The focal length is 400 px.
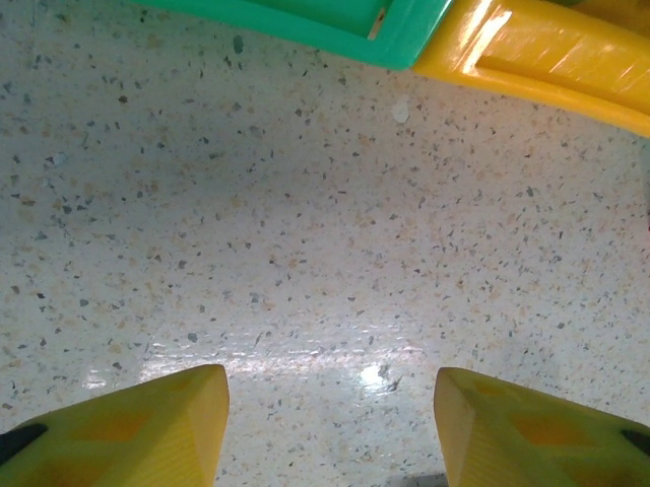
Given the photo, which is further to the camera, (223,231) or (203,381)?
(223,231)

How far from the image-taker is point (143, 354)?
0.474ft

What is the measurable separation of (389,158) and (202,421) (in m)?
0.114

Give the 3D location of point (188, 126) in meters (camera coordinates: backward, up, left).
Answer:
(-0.132, 0.039, 0.046)

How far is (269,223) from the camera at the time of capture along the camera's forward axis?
5.79 inches

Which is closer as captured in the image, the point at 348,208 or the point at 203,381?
the point at 203,381

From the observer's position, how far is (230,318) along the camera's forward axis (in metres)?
0.151

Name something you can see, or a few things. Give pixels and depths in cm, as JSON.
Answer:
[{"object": "yellow bin", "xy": [528, 56], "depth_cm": 11.6}]

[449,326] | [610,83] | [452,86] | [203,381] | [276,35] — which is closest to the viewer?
[203,381]

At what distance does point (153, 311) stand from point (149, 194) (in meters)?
0.042

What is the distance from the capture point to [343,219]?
0.155 meters

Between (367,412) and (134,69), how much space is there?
163 mm

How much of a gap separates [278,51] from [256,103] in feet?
0.064

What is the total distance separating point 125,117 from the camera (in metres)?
0.127

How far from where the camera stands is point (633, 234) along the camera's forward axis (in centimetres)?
20.0

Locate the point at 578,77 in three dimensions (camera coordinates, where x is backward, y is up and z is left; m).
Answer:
(-0.126, 0.053, -0.081)

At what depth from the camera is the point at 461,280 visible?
0.177 meters

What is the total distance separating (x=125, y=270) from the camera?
137 mm
